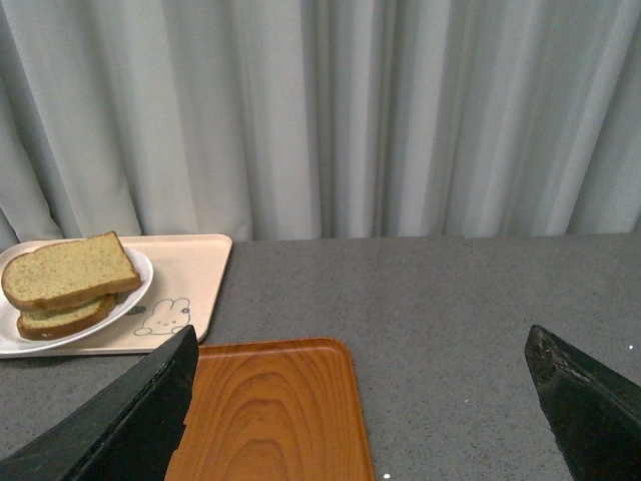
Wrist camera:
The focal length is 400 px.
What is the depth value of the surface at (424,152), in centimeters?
64.9 centimeters
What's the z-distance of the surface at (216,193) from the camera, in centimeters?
66.7 centimeters
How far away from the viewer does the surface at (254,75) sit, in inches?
23.0 inches
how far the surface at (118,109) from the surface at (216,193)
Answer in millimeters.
191 millimeters
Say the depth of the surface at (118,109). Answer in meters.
0.601 meters
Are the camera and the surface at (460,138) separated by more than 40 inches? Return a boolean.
false
